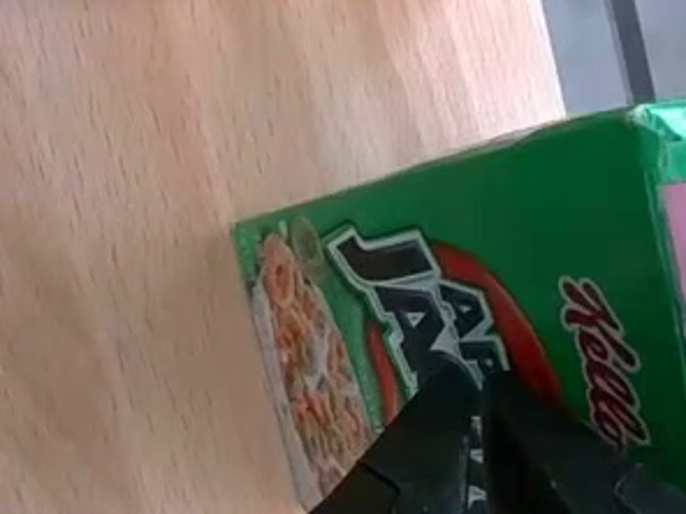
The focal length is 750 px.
- measured depth of the surface at 668,343: 7.7 cm
- the surface at 309,153 depth from viewpoint: 19.1 cm
- distance between the surface at 668,343 and the surface at 311,385: 9.4 cm
- the surface at 311,385 depth (from camera): 16.0 cm
- the surface at 219,269/the surface at 325,258 farther from lens: the surface at 219,269
- viewer distance to the surface at 571,397: 9.2 cm
- the surface at 374,410 depth estimate: 13.7 cm
- Distance (the surface at 374,410, the surface at 309,153): 7.7 cm
